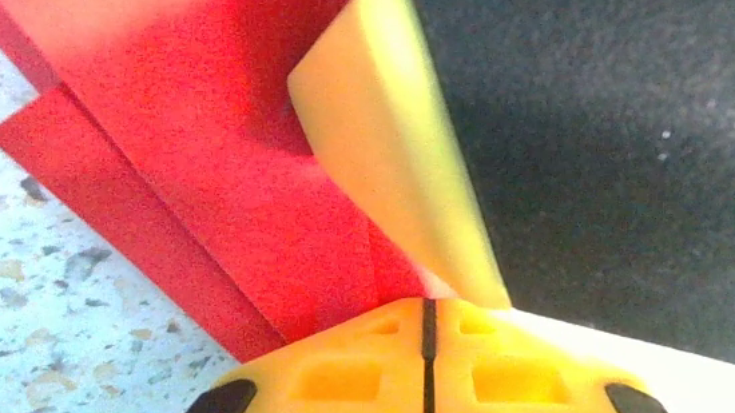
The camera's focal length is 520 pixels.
(1) Teleop question: on the wrist feed, do I drive up or down to aim at the red paper sheet @ 50,136?
Solution: Up
(2) Tell me the sideways offset of the red paper sheet @ 50,136 relative to the end effector. Roughly is fine.
Solution: Left 5 cm
